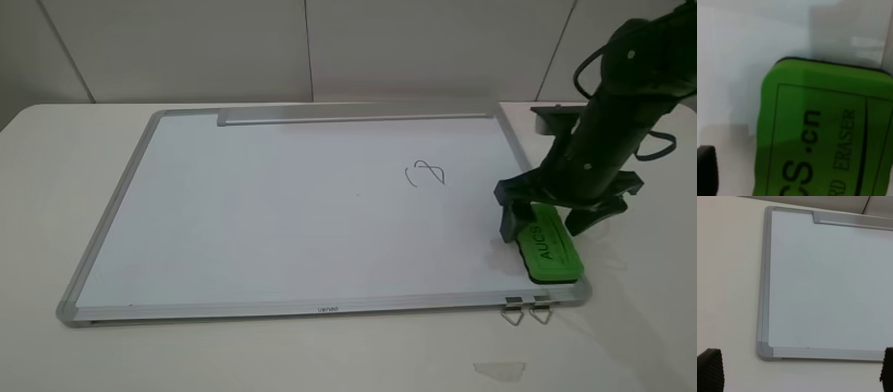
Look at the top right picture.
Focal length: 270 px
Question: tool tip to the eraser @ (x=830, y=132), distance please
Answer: Roughly 0.014 meters.

